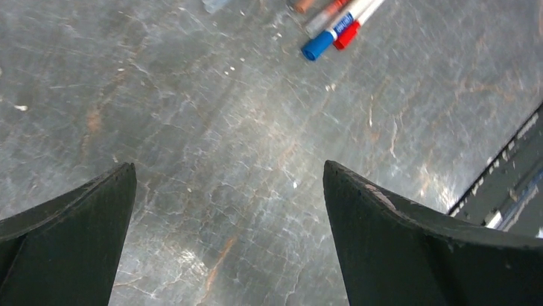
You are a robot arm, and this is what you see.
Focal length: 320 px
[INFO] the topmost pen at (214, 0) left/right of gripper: Left.
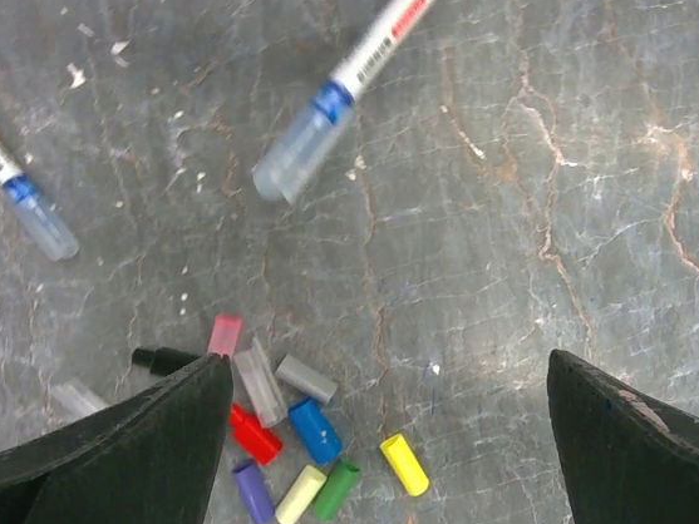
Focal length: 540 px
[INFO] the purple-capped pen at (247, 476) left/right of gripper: Left.
